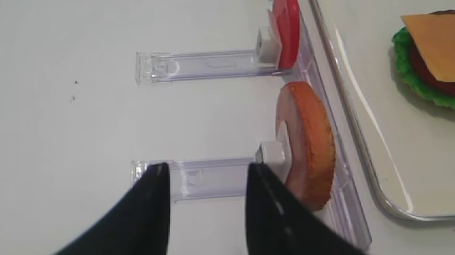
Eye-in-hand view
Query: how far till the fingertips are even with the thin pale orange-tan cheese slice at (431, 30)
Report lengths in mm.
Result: 252 mm ahead.
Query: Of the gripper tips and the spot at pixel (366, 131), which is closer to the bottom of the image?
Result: The gripper tips are closer to the bottom edge than the spot at pixel (366, 131).
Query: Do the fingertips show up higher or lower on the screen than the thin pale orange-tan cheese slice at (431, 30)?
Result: In the photo, the fingertips appear lower than the thin pale orange-tan cheese slice at (431, 30).
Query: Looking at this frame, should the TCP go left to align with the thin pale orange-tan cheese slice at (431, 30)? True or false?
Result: false
